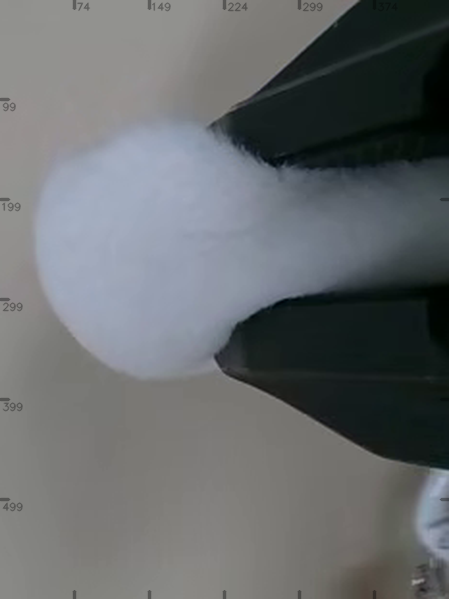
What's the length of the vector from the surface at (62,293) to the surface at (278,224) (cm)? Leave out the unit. 2.7
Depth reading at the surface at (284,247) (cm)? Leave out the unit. 7.2
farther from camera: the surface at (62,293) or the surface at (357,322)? surface at (62,293)
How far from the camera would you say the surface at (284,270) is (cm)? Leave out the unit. 7.2
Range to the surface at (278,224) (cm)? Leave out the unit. 7.2
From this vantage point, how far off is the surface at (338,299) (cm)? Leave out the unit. 6.7
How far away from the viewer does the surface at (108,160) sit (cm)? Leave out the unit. 8.1
